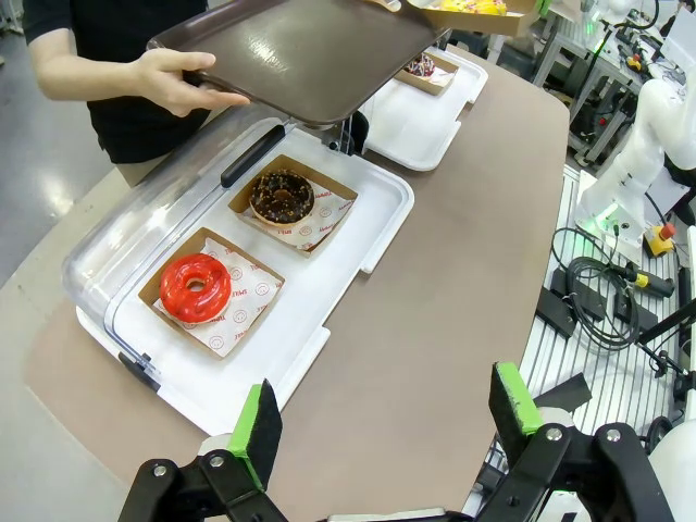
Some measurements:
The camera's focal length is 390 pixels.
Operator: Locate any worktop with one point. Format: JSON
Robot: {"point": [435, 306]}
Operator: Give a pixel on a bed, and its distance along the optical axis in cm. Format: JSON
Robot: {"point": null, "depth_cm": null}
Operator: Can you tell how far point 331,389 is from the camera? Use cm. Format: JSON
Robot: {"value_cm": 45.7}
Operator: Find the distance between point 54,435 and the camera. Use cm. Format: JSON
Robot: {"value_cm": 107.0}
